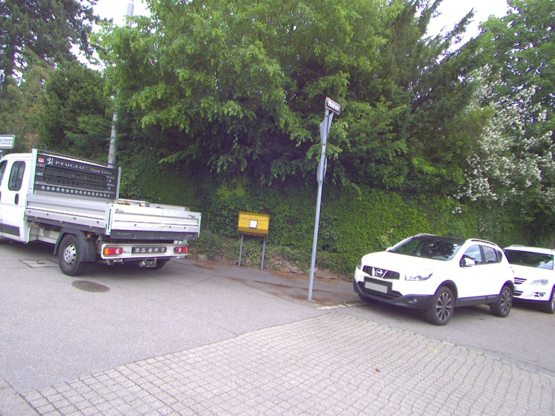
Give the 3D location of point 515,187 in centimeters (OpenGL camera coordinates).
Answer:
(803, 68, -1178)

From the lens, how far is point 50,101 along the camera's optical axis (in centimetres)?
1176

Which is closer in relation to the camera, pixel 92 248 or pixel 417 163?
pixel 92 248

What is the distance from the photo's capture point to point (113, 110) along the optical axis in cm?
996

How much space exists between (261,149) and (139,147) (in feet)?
12.9

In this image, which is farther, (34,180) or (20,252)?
(20,252)

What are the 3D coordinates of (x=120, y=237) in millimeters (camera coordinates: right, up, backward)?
(-2589, -473, -5560)

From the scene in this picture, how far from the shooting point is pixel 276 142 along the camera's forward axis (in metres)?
9.02

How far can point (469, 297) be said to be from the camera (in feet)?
21.8

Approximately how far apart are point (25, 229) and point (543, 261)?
14.6 meters

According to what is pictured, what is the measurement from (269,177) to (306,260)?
2.51m

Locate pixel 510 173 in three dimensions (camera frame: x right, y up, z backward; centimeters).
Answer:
(764, 109, -1146)

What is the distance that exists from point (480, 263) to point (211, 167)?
697 centimetres

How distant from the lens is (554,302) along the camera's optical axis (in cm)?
907

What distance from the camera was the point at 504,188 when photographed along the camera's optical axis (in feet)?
37.0

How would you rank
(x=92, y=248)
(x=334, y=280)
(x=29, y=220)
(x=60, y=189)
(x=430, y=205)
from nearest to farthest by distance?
(x=92, y=248)
(x=29, y=220)
(x=60, y=189)
(x=334, y=280)
(x=430, y=205)

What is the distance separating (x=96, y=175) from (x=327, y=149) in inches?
239

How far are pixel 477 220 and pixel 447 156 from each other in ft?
9.49

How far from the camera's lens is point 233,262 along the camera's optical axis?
9.83m

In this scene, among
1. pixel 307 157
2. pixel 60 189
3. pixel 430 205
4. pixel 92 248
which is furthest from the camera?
pixel 430 205

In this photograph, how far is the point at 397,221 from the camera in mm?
9910

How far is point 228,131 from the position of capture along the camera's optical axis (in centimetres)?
941

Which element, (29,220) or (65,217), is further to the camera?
(29,220)
